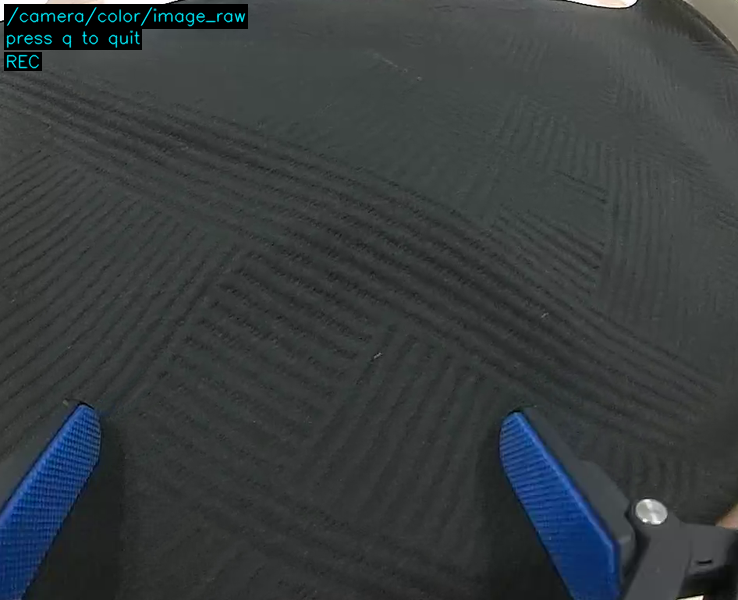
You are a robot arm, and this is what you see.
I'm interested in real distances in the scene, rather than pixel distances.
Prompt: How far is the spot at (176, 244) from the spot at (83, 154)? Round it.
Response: The distance of the spot at (176, 244) from the spot at (83, 154) is about 7 centimetres.

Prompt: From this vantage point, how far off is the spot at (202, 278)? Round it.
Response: The camera's distance to the spot at (202, 278) comes out to 15 centimetres.

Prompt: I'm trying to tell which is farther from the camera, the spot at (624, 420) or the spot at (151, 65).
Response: Measured from the camera, the farther of the spot at (624, 420) and the spot at (151, 65) is the spot at (151, 65).

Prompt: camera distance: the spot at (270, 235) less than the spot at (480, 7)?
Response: yep

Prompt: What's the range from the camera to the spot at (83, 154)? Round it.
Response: Seen from the camera, the spot at (83, 154) lies at a depth of 17 centimetres.

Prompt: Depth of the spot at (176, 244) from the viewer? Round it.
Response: From where the picture was taken, the spot at (176, 244) is about 15 centimetres away.

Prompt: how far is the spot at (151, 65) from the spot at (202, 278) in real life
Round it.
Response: The spot at (202, 278) and the spot at (151, 65) are 14 centimetres apart.

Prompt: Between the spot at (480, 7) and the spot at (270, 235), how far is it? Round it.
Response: A string stretched from the spot at (270, 235) to the spot at (480, 7) would measure 29 centimetres.

